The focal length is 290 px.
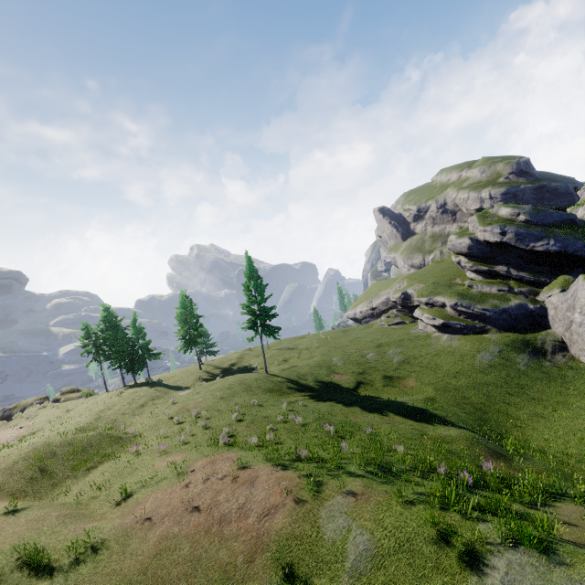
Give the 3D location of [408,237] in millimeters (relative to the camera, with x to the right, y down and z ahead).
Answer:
(29624, -14168, 74938)

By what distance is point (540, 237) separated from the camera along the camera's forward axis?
114ft

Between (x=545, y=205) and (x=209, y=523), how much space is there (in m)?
69.8

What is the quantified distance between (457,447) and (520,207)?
34.2 metres

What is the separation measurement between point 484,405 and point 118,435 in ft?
104

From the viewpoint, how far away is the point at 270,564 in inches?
382

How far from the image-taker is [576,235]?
109ft

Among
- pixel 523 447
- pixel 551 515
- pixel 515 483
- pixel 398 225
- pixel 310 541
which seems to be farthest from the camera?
pixel 398 225

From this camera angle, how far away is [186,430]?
21.8 meters

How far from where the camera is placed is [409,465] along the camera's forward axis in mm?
15516

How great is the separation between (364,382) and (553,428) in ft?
52.2

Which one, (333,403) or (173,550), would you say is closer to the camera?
(173,550)

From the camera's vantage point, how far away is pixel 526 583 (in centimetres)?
712

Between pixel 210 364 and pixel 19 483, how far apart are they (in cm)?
3357

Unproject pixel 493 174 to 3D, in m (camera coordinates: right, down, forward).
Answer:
(41.71, -24.61, 60.81)

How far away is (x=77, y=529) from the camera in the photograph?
1243 centimetres

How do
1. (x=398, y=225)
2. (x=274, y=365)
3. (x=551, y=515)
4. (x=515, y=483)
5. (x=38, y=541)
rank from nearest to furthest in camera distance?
(x=551, y=515), (x=38, y=541), (x=515, y=483), (x=274, y=365), (x=398, y=225)

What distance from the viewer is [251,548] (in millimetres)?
10297

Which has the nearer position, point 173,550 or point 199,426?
point 173,550

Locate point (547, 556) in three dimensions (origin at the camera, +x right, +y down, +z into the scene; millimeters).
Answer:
(6565, 6800, 7543)

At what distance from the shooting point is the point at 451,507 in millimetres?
9828

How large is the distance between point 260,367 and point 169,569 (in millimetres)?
33570

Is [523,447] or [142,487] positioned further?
[523,447]
